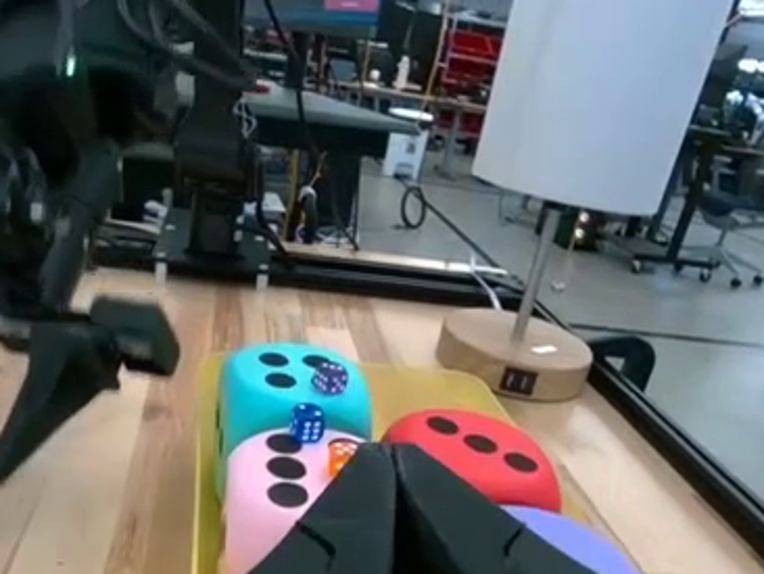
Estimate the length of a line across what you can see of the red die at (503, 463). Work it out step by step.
True size ≈ 8.2 cm
Edges: (413, 413), (559, 494)
Size in the image = √((559 − 413)² + (494 − 413)²) = 167 px
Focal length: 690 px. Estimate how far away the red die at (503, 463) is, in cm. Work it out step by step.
Distance from the camera = focal length × true size ÷ size in the image = 690 × 8.2 ÷ 167 = 33.9 cm
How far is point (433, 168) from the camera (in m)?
5.408
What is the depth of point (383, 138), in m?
1.218
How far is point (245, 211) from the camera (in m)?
0.775
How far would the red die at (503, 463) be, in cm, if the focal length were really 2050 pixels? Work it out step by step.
Distance from the camera = focal length × true size ÷ size in the image = 2050 × 8.2 ÷ 167 = 100.7 cm
